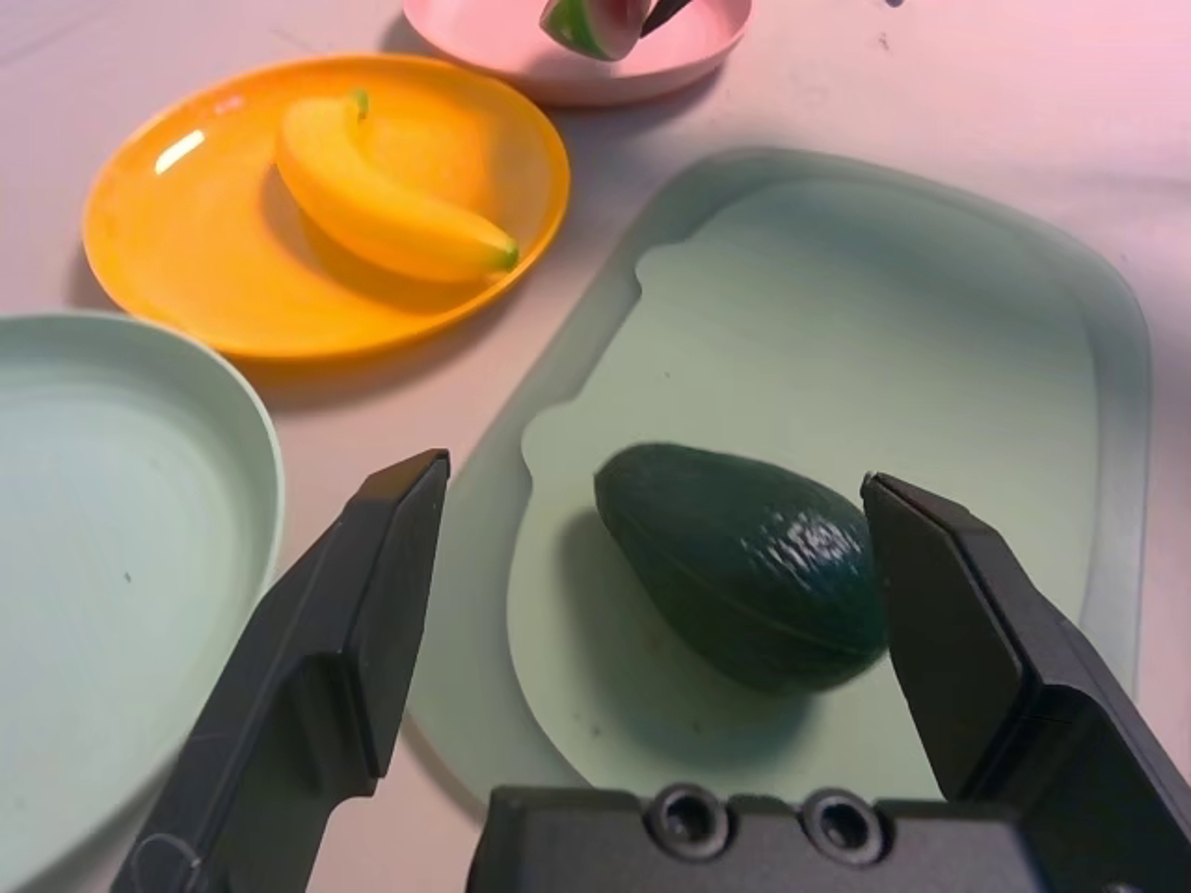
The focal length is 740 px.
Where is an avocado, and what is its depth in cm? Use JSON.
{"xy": [750, 557], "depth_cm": 17.3}
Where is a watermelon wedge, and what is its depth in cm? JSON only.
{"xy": [598, 28], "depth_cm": 34.3}
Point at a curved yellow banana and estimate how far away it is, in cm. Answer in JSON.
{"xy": [406, 231], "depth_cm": 29.0}
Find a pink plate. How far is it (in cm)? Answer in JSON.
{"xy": [490, 36], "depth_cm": 41.2}
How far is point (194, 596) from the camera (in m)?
0.228
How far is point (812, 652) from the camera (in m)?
0.170
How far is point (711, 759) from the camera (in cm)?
20.1
